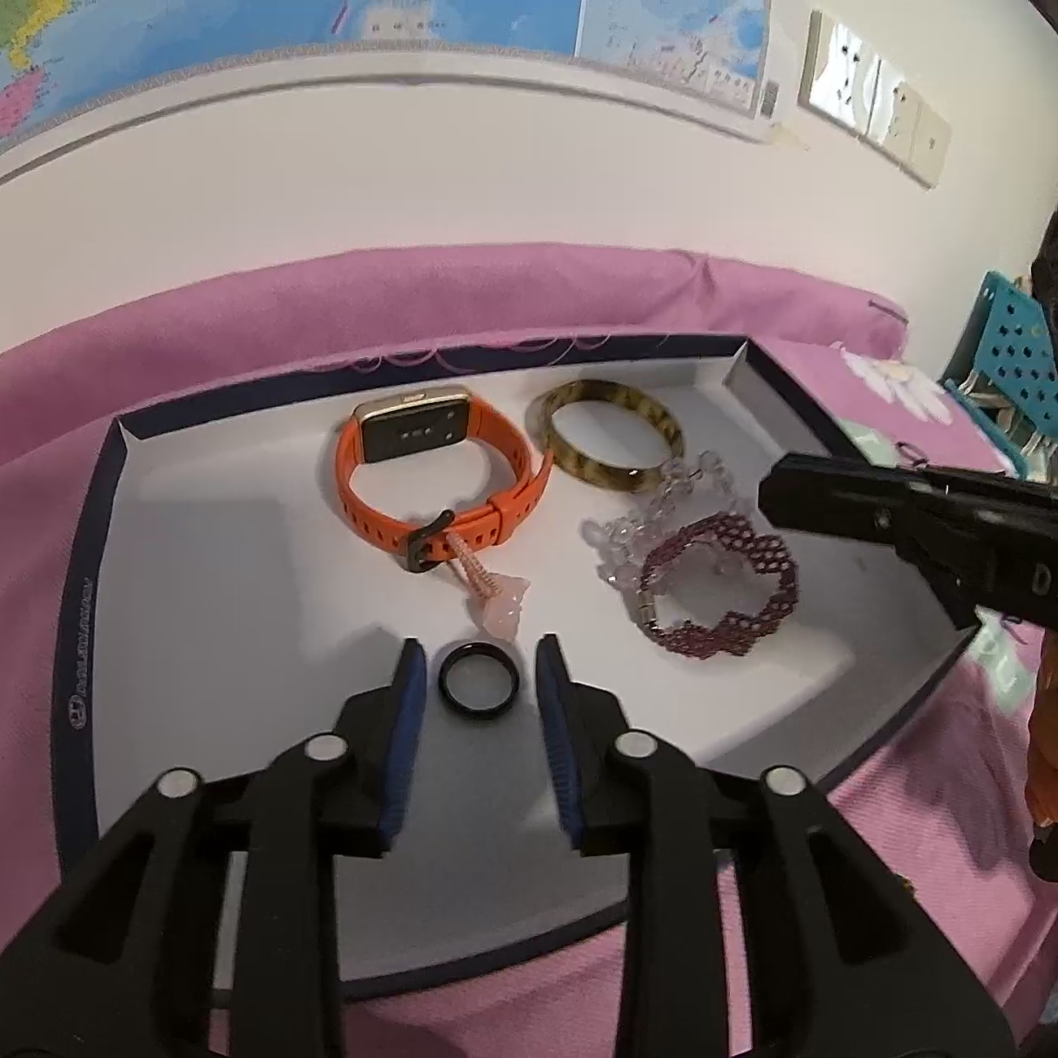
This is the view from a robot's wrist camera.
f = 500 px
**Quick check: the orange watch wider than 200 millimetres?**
nope

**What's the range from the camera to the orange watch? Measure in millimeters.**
174 millimetres

